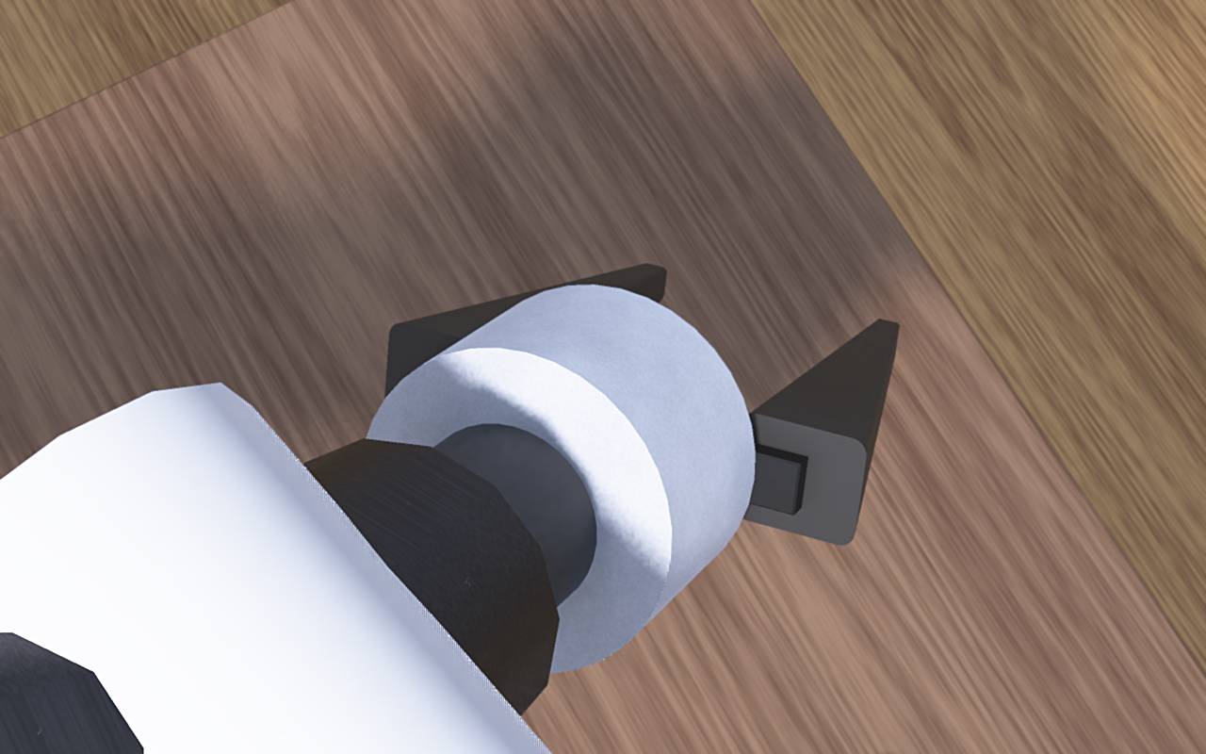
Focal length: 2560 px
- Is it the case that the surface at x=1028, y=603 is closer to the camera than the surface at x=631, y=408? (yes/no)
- no
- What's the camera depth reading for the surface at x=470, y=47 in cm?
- The camera is separated from the surface at x=470, y=47 by 95.3cm.
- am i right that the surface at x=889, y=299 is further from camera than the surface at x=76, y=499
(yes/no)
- yes
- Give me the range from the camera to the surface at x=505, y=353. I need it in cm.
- In camera coordinates, the surface at x=505, y=353 has a depth of 54.1cm.
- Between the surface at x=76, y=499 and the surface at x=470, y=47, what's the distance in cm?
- A string stretched from the surface at x=76, y=499 to the surface at x=470, y=47 would measure 55.1cm.
